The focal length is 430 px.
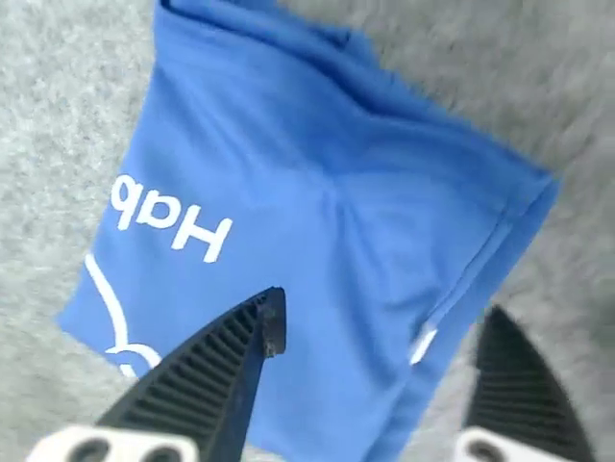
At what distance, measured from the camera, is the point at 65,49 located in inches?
6.76

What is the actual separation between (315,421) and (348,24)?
0.17 meters

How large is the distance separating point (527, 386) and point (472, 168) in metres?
0.10

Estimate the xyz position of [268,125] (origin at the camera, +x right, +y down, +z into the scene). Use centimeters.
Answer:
(-1.9, -4.2, 17.0)

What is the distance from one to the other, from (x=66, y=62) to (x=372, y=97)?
12.2 centimetres

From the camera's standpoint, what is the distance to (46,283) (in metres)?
0.20

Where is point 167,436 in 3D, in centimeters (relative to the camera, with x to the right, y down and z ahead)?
(-2.7, 3.7, 7.8)

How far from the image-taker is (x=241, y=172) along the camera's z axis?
17.7cm

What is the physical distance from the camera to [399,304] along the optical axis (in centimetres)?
18.2

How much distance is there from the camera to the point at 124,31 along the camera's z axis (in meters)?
0.17

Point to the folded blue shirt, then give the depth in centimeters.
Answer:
[317, 193], 17.4 centimeters

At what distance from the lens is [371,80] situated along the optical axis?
0.16 metres

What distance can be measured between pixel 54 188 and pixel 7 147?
2.6cm

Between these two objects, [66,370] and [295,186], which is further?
[66,370]

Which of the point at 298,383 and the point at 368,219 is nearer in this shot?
the point at 368,219

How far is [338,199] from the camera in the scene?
0.17 m

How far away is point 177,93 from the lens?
0.564 feet

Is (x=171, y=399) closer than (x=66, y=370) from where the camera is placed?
Yes
